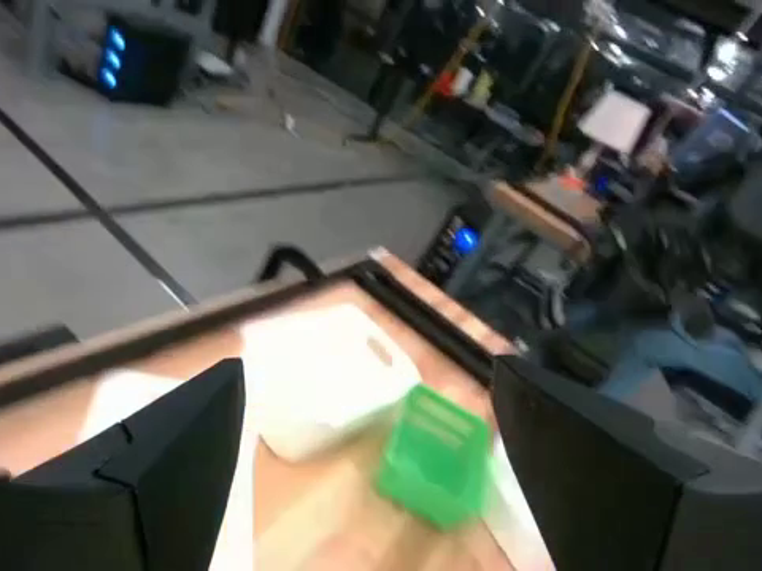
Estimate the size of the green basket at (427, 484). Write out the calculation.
Physical span ≈ 12.5 cm
Edge pixels: (392, 433), (484, 486)
Span in the image = √((484 - 392)² + (486 - 433)²) = 106 px
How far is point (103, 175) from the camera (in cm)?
247.0
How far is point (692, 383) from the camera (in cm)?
228.7
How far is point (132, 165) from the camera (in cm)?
265.2
